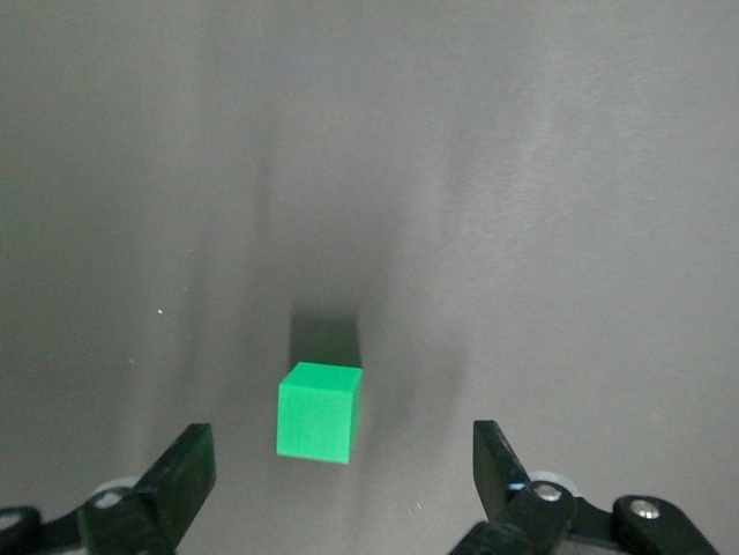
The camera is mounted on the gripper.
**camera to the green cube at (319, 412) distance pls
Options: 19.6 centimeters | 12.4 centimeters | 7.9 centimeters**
19.6 centimeters

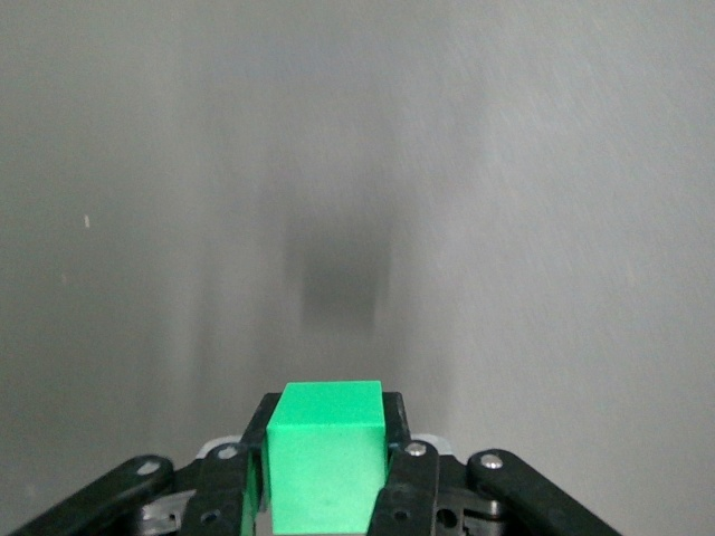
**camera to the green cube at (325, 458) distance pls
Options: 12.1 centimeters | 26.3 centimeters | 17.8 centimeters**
12.1 centimeters

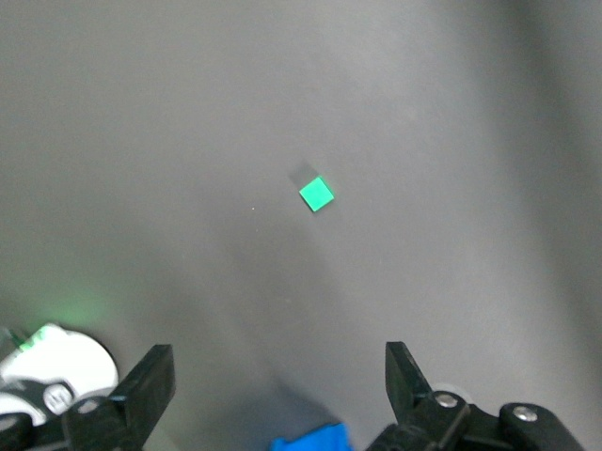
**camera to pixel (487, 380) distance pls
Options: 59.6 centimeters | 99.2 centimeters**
59.6 centimeters

